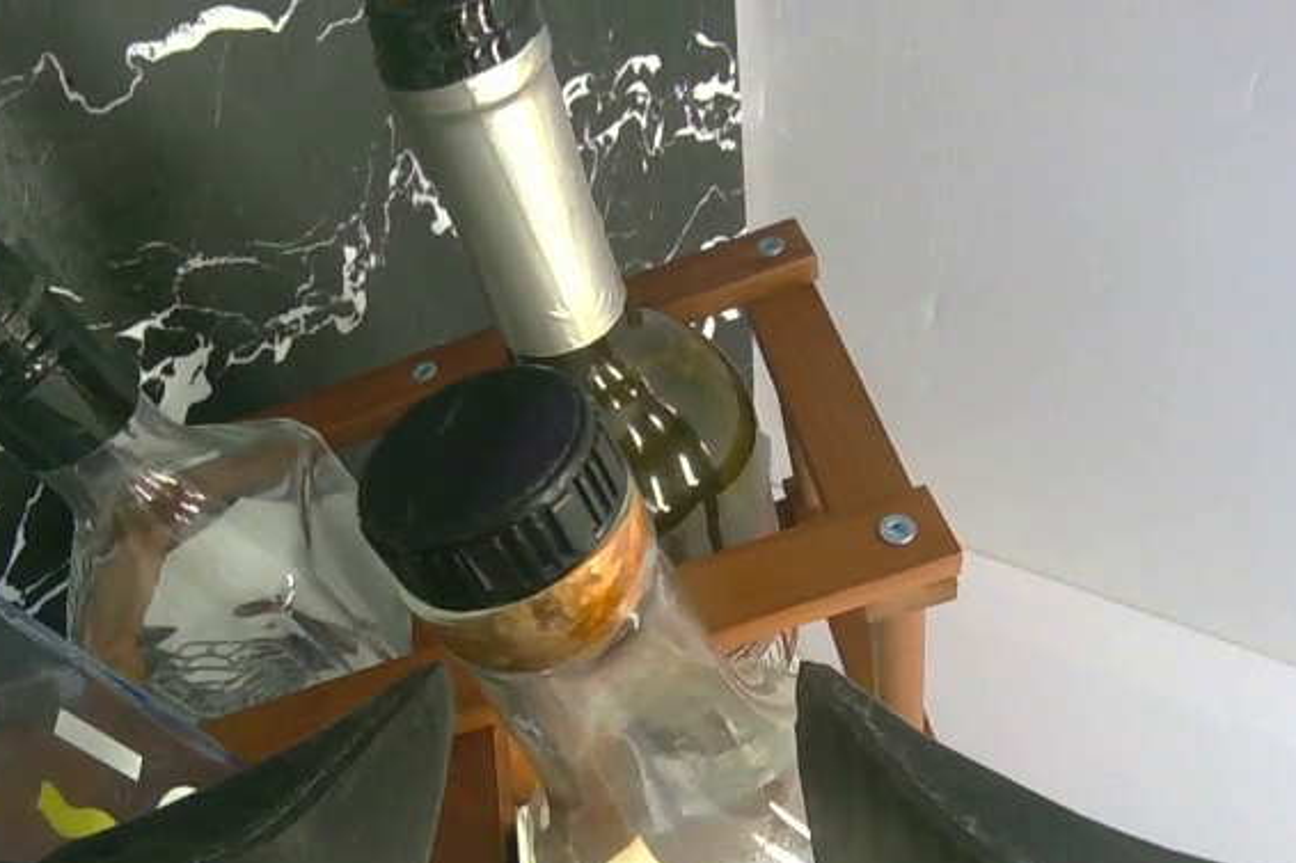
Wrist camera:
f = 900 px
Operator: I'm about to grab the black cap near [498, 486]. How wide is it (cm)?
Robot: About 2.6 cm
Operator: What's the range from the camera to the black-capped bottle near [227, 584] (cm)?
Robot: About 21.2 cm
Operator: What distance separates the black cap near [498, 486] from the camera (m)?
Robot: About 0.089 m
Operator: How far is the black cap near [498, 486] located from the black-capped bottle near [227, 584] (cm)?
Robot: About 14.8 cm
